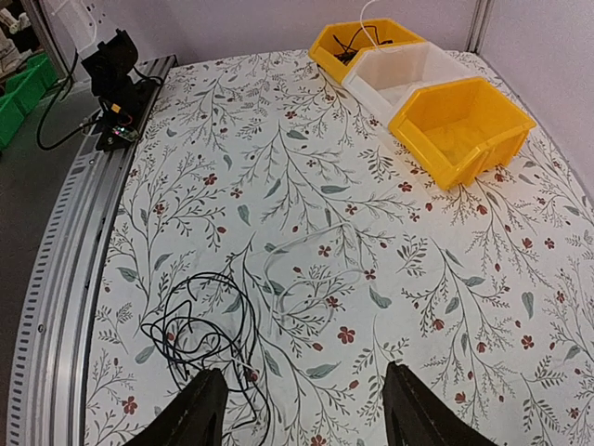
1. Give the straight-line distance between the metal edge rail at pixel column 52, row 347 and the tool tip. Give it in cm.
35.5 centimeters.
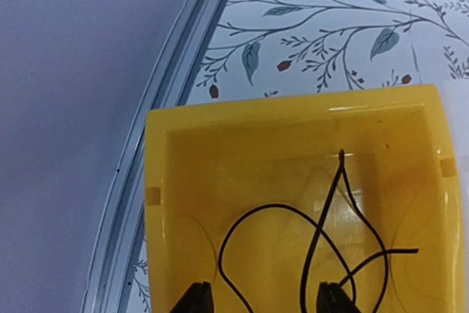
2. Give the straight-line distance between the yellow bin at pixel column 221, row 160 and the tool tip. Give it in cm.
6.9 centimeters.
